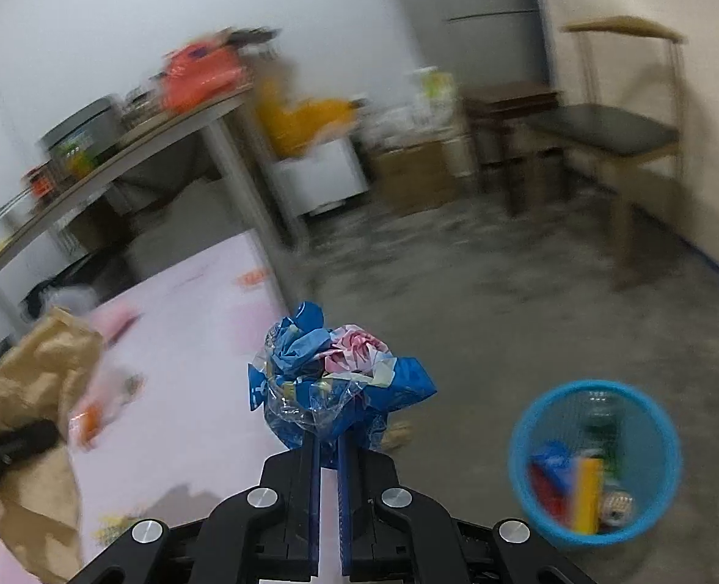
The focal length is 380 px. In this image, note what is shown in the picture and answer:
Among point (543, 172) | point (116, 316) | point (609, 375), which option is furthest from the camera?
point (543, 172)

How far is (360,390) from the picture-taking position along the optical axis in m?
0.11

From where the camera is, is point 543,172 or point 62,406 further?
point 543,172

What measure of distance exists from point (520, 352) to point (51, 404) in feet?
2.82

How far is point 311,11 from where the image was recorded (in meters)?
1.61

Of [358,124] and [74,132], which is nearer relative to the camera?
[74,132]

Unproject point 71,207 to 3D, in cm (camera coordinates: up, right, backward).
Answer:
(26.6, -79.7, -80.9)

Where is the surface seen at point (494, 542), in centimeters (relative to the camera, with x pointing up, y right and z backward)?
(-5.1, 2.9, -6.2)

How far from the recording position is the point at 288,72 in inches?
71.03

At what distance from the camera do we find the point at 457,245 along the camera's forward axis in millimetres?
1231

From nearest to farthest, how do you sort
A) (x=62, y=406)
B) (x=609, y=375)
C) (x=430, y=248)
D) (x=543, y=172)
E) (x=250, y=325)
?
(x=62, y=406), (x=250, y=325), (x=609, y=375), (x=430, y=248), (x=543, y=172)

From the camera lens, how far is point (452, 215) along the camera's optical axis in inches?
55.31

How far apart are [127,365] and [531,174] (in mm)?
1116

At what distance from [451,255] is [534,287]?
1.032 ft

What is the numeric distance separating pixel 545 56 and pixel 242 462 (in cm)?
186.4

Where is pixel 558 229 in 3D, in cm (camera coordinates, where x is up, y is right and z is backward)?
(22.7, 67.6, -114.5)

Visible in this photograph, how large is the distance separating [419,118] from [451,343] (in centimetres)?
102.4

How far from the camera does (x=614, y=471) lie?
0.42m

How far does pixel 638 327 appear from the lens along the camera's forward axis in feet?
2.43

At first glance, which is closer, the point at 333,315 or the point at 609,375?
the point at 609,375

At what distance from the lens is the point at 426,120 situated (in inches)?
58.25

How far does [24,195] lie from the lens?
99.3 centimetres

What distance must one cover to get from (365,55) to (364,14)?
9.81 inches
